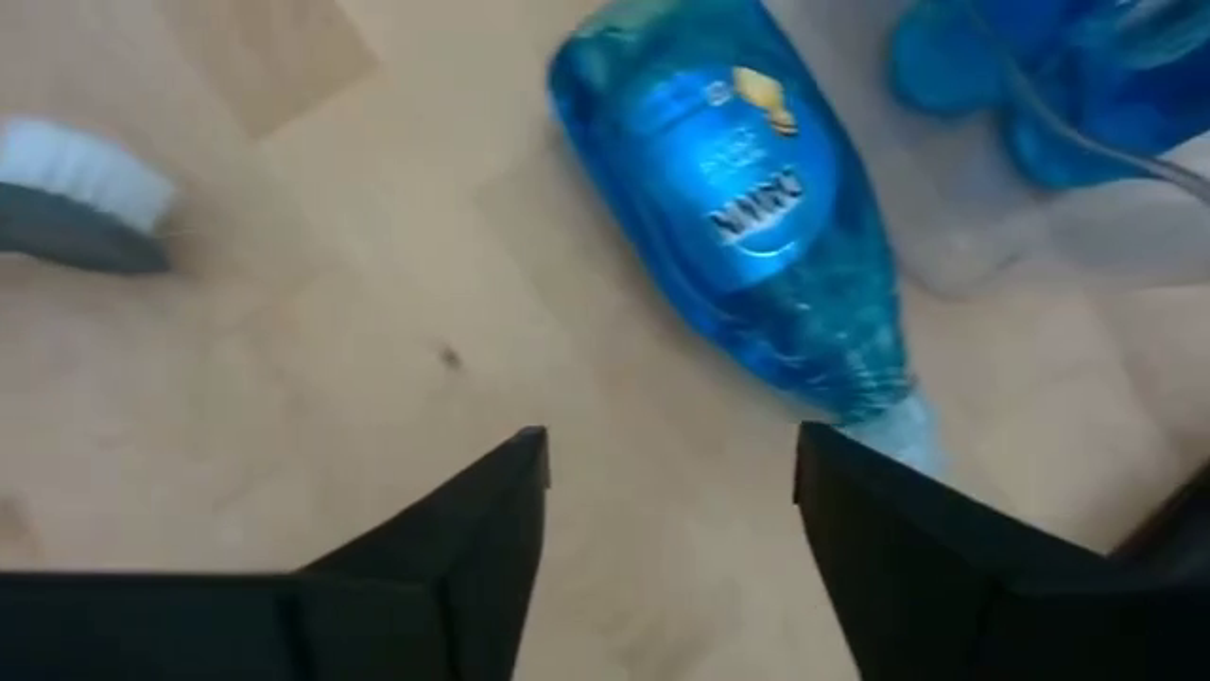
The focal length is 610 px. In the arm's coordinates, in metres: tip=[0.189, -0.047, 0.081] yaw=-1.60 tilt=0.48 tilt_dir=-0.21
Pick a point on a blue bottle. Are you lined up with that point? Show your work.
Blue bottle: pixel (768, 239)
Spot straight below the gripper: (614, 431)
Error right in the picture ≈ 0.039 m
Error up in the picture ≈ 0.055 m
Picture right, in the arm's axes = (cos(yaw), sin(yaw)) = (cos(-1.60), sin(-1.60)) = (-0.029, -1.000)
Picture up, in the arm's axes = (-sin(yaw), cos(yaw)) = (1.000, -0.029)
Move = error right × picture right + error up × picture up = 0.039 × (-0.029, -1.000) + 0.055 × (1.000, -0.029) = (0.054, -0.041) m
Target = tip + move = (0.189, -0.047) + (0.054, -0.041) = (0.243, -0.088) m
Length of the move = √(0.054² + (-0.041)²) = 0.068 m
Lined up (within 0.02 m)? 0.068 ≥ 0.02, so no
